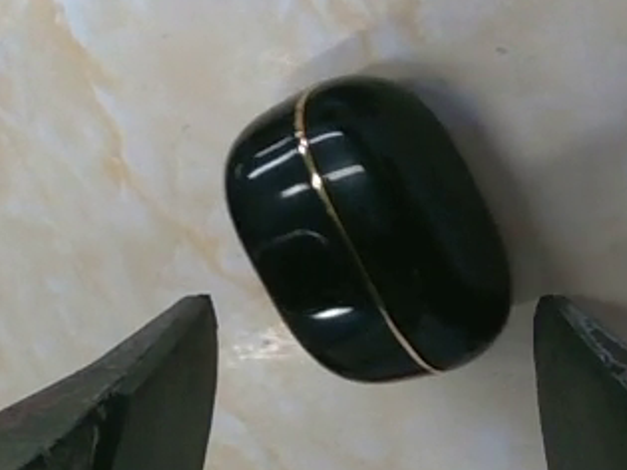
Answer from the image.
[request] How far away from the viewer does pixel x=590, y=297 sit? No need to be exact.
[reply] about 6 in
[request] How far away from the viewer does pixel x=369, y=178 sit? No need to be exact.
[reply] about 5 in
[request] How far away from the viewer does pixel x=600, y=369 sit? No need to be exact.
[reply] about 4 in
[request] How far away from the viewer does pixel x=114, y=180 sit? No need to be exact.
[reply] about 8 in
